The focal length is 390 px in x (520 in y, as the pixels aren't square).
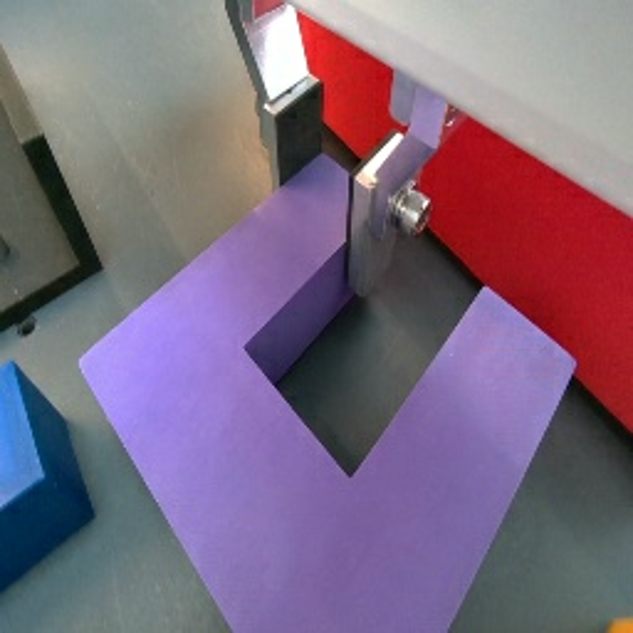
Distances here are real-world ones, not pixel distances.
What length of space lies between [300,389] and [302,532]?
0.050m

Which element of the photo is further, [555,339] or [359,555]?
[555,339]

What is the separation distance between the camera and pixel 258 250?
136mm

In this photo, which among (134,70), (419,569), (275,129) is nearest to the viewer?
(419,569)

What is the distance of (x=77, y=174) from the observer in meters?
0.181

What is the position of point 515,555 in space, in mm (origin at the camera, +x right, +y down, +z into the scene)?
(63, 55, 117)

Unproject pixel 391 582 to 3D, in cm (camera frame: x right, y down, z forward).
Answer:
(1.9, 4.6, 8.8)

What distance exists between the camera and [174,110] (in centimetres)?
20.5

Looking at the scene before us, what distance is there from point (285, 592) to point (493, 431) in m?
0.064

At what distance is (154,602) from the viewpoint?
10.7 cm

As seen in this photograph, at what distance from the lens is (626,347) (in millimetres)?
121

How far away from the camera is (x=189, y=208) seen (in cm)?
17.4

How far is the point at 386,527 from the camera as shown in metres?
0.094

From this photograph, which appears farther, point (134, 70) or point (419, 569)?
point (134, 70)

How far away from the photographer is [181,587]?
10.9 centimetres

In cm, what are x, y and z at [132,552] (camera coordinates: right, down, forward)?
(-5.2, 5.2, 11.3)

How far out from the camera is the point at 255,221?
0.470 feet

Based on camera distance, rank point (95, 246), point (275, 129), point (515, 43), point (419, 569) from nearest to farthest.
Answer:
point (515, 43), point (419, 569), point (275, 129), point (95, 246)

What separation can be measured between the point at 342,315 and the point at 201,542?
8.3 centimetres

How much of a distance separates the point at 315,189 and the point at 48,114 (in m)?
0.152

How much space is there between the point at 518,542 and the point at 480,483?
0.035m

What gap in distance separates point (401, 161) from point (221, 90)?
13.6 cm

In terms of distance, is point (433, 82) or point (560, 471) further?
point (560, 471)
